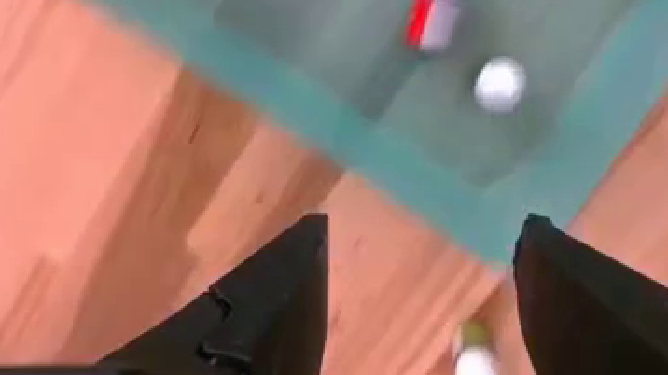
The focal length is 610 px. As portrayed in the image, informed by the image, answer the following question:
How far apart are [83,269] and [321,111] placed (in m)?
0.15

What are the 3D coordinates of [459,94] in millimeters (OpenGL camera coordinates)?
(55, 41, -259)

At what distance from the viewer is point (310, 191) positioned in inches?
11.06

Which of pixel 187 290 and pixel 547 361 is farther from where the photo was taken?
pixel 187 290

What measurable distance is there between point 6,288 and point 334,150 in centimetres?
18.6

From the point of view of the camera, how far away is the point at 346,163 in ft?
0.90

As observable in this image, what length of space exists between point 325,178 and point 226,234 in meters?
0.06

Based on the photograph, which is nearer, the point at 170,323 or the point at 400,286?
the point at 170,323

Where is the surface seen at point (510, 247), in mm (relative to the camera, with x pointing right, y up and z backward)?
(81, -27, -273)

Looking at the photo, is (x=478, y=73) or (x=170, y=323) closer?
(x=170, y=323)

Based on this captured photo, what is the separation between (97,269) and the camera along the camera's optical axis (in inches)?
12.18

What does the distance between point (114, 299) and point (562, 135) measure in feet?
0.75

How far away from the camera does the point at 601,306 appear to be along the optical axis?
70 millimetres

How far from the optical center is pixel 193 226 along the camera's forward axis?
29.5 centimetres

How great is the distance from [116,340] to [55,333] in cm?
3.3

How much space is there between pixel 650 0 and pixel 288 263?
223 millimetres

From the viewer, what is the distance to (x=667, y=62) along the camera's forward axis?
0.24m

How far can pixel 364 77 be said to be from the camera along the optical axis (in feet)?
0.87

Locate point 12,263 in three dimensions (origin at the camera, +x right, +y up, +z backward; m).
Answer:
(-0.161, -0.038, -0.317)

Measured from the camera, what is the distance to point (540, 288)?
8.9 centimetres

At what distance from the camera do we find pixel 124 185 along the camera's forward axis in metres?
0.29
